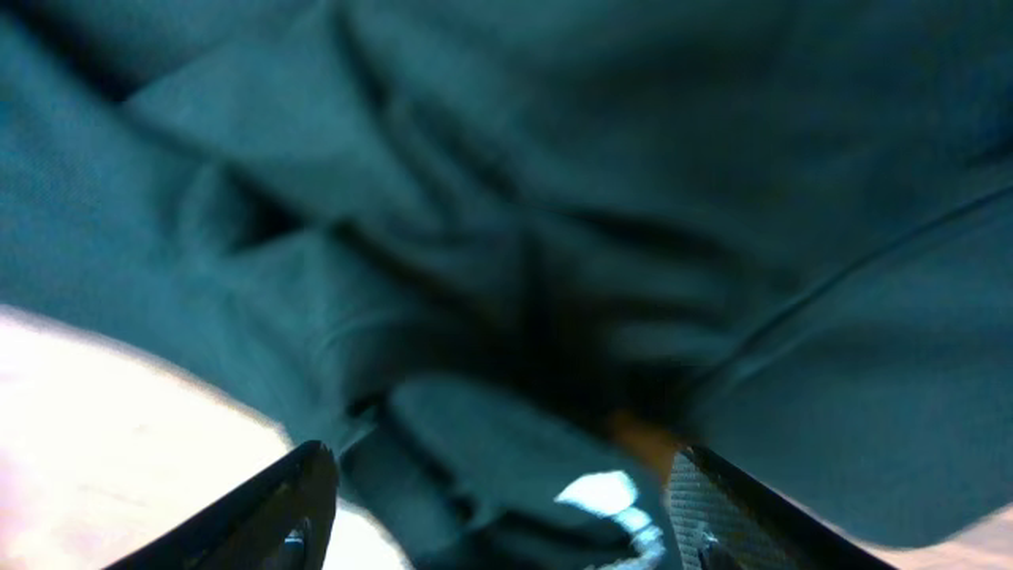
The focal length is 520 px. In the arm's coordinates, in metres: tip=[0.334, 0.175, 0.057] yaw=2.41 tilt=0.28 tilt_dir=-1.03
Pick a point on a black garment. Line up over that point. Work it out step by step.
Black garment: pixel (649, 206)
Going straight down, the gripper lands at: (556, 335)
Gap right in the image ≈ 0.022 m
Gap up in the image ≈ 0.038 m
Image right, in the arm's axes = (cos(yaw), sin(yaw)) = (cos(2.41), sin(2.41)) = (-0.744, 0.668)
Image up, in the arm's axes = (-sin(yaw), cos(yaw)) = (-0.668, -0.744)
Move = gap right · image right + gap up · image up = 0.022 · (-0.744, 0.668) + 0.038 · (-0.668, -0.744) = (-0.042, -0.014) m
New position = tip + move = (0.334, 0.175) + (-0.042, -0.014) = (0.292, 0.161) m
Distance to move = √((-0.042)² + (-0.014)²) = 0.044 m
Lined up before moving (within 0.02 m)? 0.044 ≥ 0.02, so no
